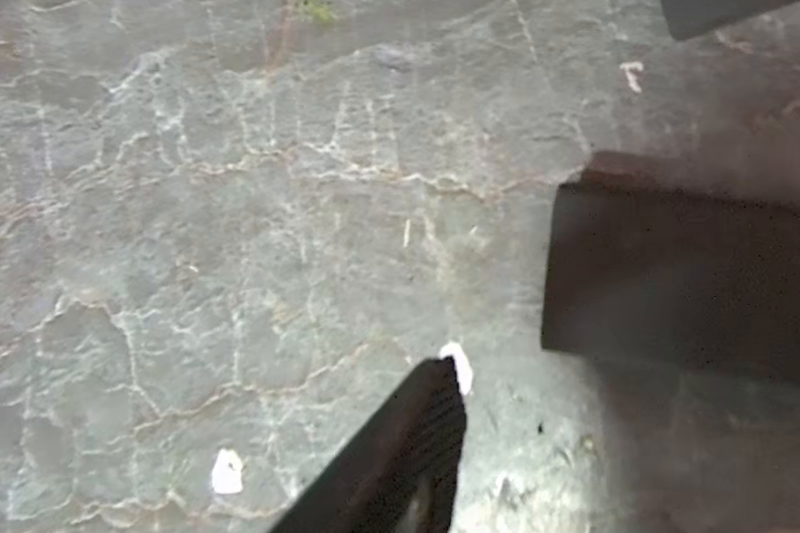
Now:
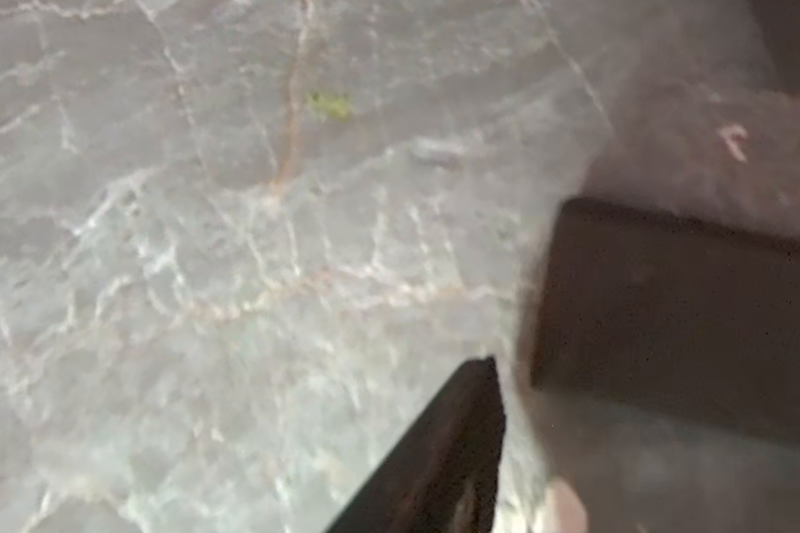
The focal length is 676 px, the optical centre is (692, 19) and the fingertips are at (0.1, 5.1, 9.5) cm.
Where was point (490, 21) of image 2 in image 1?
out of view
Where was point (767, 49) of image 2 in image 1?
out of view
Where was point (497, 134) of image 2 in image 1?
[443, 47]
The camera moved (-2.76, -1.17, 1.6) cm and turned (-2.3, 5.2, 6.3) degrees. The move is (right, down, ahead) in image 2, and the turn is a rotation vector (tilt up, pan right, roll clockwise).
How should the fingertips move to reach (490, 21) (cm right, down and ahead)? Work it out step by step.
In image 1: out of view, so can't triangulate
Estimated depth ~ 11.2 cm
Right of the camera = (x - centre x) * depth / focal length = (490 - 692) * 11.2 / 676 = -3.3 cm
Down from the camera = (y - centre y) * depth / focal length = (21 - 19) * 11.2 / 676 = 0.0 cm
Offset = (right, down, depth) - fingertips = (-3.3, 0.0, 11.2) - (0.1, 5.1, 9.5) = (-3.4, -5.1, 1.7) cm
Between the fingers? no
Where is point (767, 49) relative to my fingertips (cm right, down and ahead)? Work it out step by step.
In image 1: out of view, so can't triangulate
Estimated depth ~ 9.7 cm
Right of the camera = (x - centre x) * depth / focal length = (767 - 692) * 9.7 / 676 = 1.1 cm
Down from the camera = (y - centre y) * depth / focal length = (49 - 19) * 9.7 / 676 = 0.4 cm
Offset = (right, down, depth) - fingertips = (1.1, 0.4, 9.7) - (0.1, 5.1, 9.5) = (1.0, -4.7, 0.2) cm
Between the fingers? no
